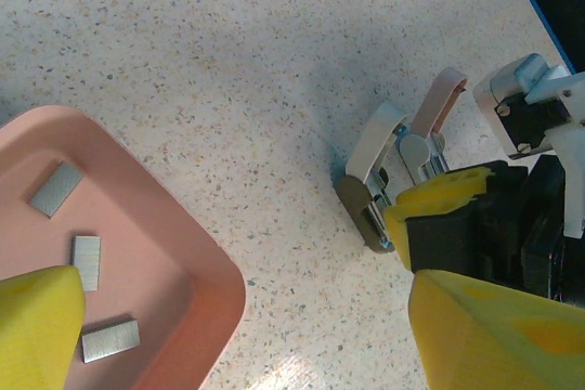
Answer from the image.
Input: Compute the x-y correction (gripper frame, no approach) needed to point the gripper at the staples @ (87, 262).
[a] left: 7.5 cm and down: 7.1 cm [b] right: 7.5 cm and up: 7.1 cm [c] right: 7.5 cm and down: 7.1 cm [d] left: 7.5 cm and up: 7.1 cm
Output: [a] left: 7.5 cm and down: 7.1 cm
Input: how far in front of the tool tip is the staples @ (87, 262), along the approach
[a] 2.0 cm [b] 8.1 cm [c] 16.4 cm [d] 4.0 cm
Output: [b] 8.1 cm
